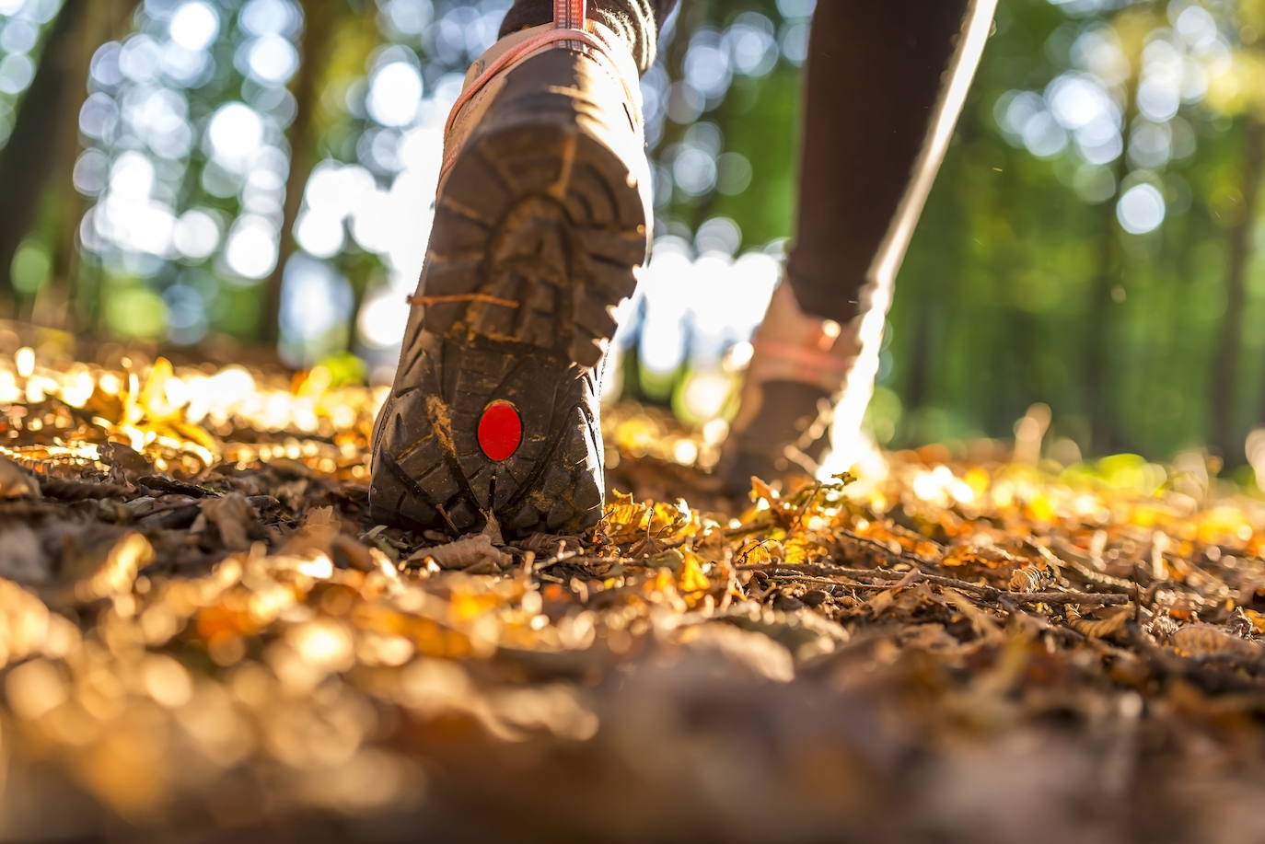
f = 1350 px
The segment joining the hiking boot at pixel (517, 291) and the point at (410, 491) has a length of 4 inches.
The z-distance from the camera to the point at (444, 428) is 25 inches.
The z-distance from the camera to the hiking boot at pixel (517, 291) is 24 inches.
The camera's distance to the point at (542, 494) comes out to 25 inches.
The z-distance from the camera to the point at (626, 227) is 24 inches.
